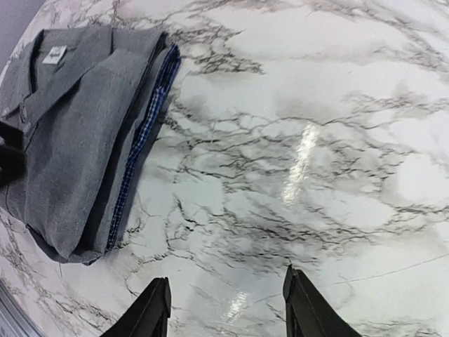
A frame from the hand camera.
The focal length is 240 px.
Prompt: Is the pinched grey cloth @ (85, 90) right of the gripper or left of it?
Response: Left.

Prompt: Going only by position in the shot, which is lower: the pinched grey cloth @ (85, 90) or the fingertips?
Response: The fingertips.

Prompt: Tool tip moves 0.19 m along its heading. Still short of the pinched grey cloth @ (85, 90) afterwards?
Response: No.

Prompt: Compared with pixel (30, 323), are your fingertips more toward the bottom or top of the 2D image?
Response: Top.

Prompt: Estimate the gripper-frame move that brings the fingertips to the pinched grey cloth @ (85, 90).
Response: Left 0.105 m / up 0.069 m / forward 0.113 m.

